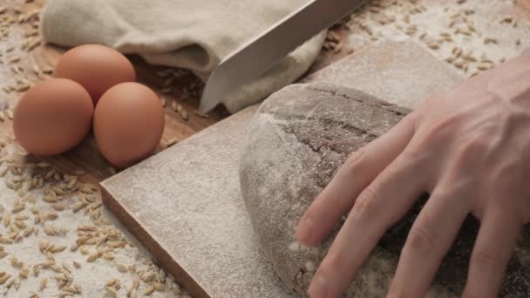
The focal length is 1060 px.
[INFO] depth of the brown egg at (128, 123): 64.2cm
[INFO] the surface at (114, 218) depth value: 64.1cm
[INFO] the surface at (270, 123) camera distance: 59.7cm
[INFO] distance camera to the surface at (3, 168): 66.5cm
